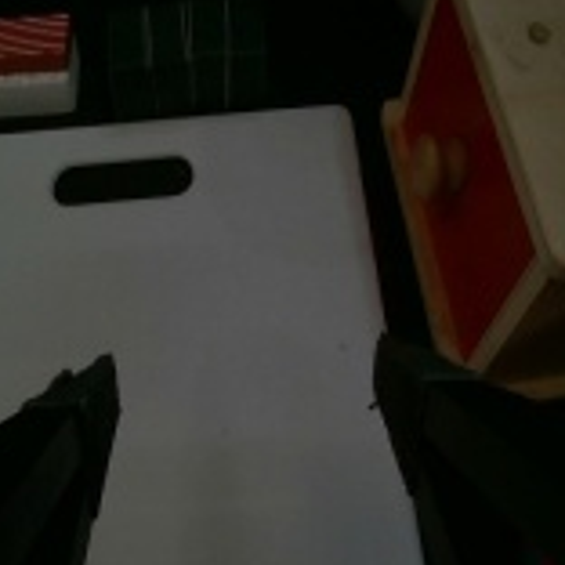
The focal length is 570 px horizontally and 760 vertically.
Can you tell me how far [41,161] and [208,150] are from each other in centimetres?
9.2

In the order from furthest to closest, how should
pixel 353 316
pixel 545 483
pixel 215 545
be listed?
pixel 353 316 > pixel 215 545 > pixel 545 483

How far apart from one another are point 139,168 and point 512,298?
0.620 ft

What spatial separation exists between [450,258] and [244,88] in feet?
0.430

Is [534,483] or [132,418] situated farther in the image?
[132,418]

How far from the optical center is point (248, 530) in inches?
9.42

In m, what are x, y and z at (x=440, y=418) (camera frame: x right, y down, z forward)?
(0.031, 0.020, 0.115)

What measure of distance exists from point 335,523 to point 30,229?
0.614ft

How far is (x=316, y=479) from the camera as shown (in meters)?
0.250

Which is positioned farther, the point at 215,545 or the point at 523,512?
the point at 215,545

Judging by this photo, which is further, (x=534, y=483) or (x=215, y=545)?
(x=215, y=545)

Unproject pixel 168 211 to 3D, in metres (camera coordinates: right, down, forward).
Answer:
(-0.060, -0.028, 0.294)

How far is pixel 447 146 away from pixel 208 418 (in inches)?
5.51

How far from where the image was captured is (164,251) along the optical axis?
11.24 inches

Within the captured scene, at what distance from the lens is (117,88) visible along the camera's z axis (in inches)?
12.01

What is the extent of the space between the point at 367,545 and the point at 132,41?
22.5cm

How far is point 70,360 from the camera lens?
261mm

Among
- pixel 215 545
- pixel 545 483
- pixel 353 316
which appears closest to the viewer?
pixel 545 483

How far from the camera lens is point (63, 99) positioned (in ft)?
1.031

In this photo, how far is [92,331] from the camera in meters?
0.267

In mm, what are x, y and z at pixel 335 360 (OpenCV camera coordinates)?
(24, 28, 271)

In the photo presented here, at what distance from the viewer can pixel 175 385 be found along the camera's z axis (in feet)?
0.854

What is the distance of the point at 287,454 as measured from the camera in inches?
9.95
